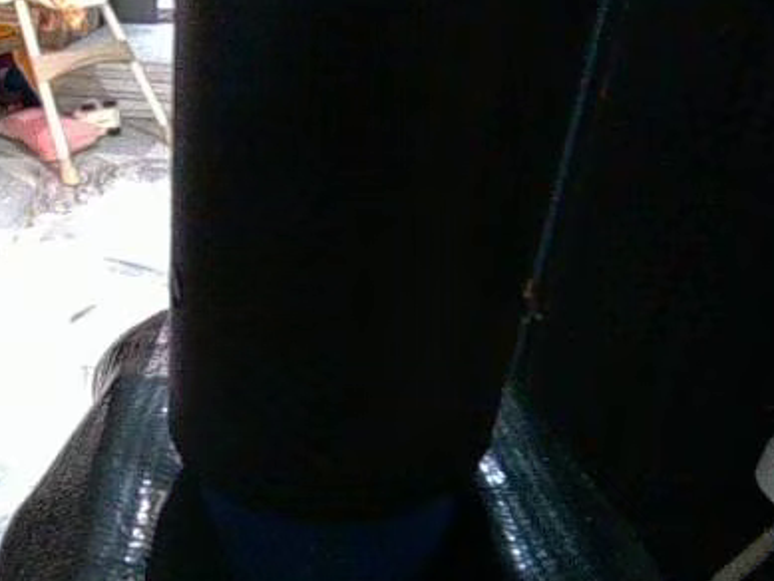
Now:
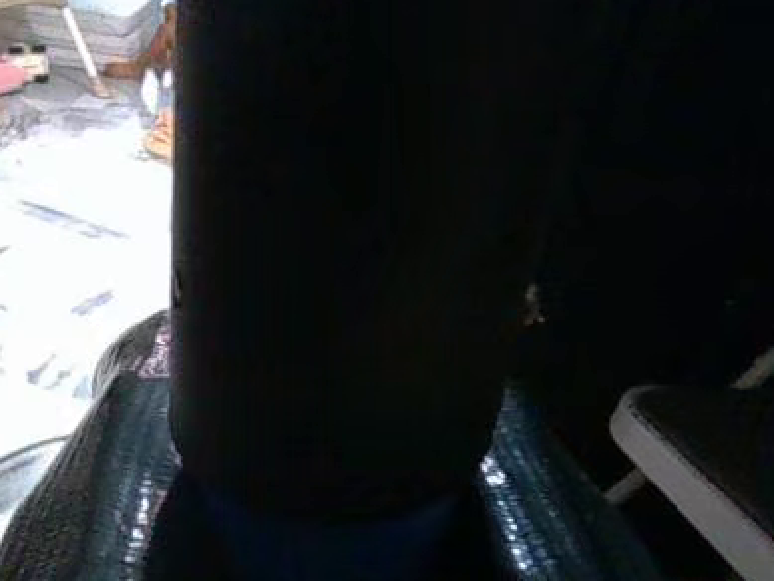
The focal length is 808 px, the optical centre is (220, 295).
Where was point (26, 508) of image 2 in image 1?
on the gripper
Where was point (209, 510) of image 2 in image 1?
on the gripper
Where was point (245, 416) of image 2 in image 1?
on the gripper
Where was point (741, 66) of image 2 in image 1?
out of view
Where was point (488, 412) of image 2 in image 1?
on the gripper
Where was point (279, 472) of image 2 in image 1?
on the gripper
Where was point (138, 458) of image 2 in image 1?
on the gripper
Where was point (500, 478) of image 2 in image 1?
on the gripper
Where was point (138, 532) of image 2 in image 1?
on the gripper
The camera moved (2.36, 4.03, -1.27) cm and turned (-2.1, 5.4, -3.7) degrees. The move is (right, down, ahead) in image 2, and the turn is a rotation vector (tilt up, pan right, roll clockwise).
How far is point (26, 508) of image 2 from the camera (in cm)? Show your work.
Same point in image 1: it moves with the camera, so can't triangulate
Estimated depth ≈ 6.2 cm
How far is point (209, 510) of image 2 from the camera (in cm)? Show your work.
Same point in image 1: it moves with the camera, so can't triangulate
Estimated depth ≈ 6.3 cm
